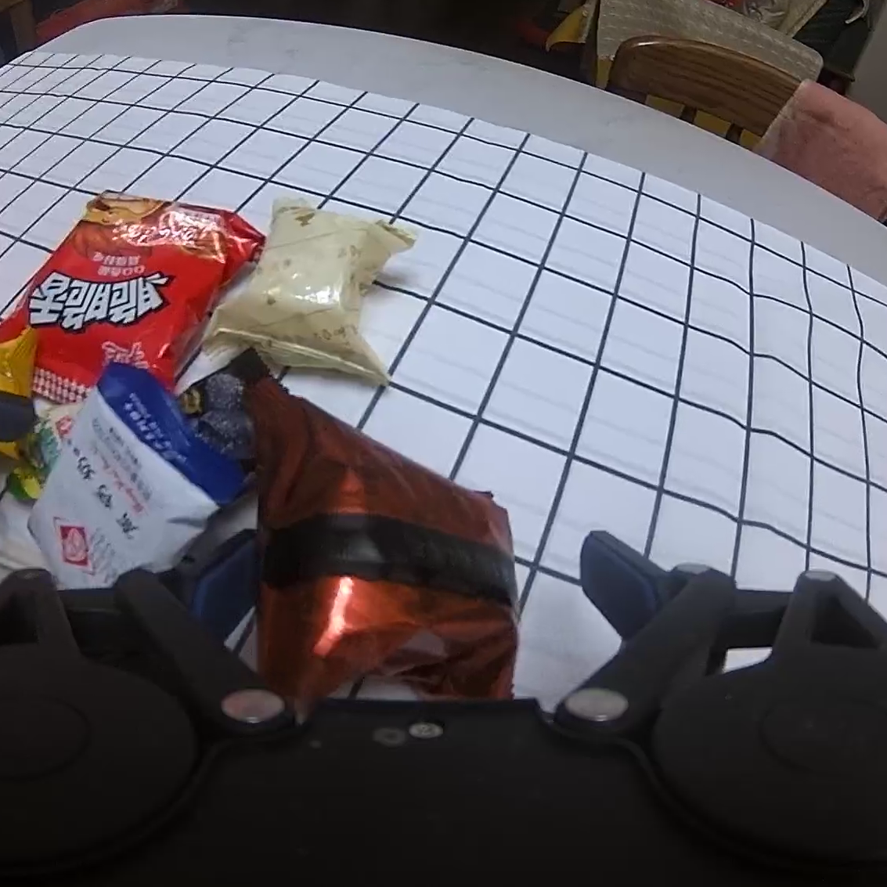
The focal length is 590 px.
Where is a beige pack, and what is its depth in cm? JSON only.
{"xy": [308, 293], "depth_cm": 20.0}
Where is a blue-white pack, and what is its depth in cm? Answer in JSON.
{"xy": [128, 481], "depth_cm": 15.0}
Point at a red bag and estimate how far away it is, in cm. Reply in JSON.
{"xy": [128, 293], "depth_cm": 20.9}
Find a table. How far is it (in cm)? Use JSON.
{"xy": [362, 50], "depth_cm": 40.6}
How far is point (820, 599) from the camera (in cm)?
7.5
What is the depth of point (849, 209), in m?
0.367
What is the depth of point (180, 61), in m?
0.384
